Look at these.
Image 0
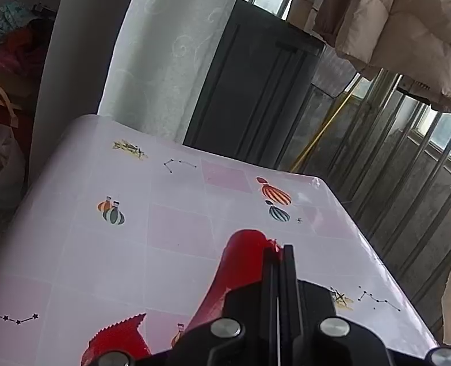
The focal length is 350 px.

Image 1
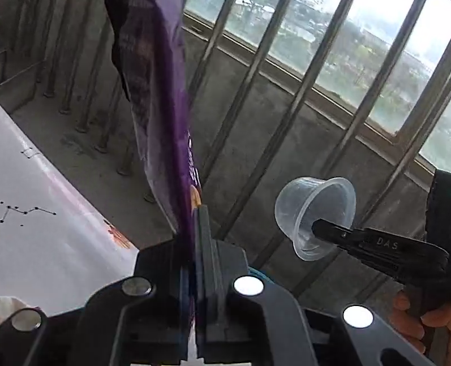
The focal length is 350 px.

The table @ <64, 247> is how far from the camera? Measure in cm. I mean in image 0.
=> 36.8 centimetres.
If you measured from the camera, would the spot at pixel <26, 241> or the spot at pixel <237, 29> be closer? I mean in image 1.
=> The spot at pixel <26, 241>.
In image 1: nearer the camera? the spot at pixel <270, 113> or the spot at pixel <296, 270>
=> The spot at pixel <270, 113>.
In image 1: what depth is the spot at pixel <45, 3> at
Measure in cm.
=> 127.1 centimetres.
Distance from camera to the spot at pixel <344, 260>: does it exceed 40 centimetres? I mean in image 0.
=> Yes.
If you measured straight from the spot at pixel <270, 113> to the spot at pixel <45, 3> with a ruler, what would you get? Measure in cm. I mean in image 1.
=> 116.4 centimetres.
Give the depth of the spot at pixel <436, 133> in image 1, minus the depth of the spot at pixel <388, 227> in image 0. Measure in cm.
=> -66.9 centimetres.
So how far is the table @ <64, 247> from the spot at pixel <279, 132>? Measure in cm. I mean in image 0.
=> 91.2 centimetres.
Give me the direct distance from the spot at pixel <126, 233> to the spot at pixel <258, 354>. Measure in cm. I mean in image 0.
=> 38.7 centimetres.
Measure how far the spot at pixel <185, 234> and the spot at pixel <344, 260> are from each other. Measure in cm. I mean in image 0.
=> 27.4 centimetres.
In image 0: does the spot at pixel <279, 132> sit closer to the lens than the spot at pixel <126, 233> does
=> No.
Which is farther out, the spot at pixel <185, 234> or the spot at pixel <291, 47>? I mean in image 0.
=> The spot at pixel <291, 47>.
